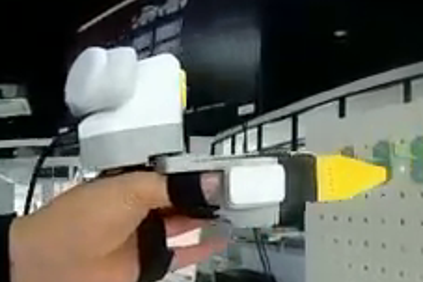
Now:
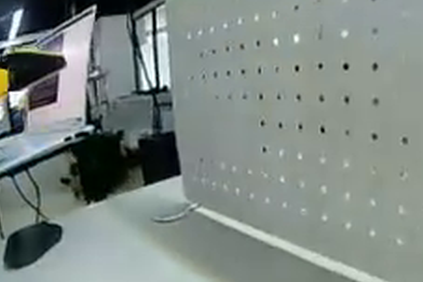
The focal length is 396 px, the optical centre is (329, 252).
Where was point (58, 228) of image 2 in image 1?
out of view
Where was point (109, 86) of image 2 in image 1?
hidden
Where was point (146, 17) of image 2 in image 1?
[225, 145]
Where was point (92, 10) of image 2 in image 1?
hidden
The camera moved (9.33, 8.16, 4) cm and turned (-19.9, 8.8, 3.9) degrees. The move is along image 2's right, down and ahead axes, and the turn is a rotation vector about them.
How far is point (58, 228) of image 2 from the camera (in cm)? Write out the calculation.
In image 1: out of view, so can't triangulate
Depth by eye ≈ 44.5 cm
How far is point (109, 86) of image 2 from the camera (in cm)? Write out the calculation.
In image 1: hidden, so can't triangulate
Depth by eye ≈ 473.6 cm
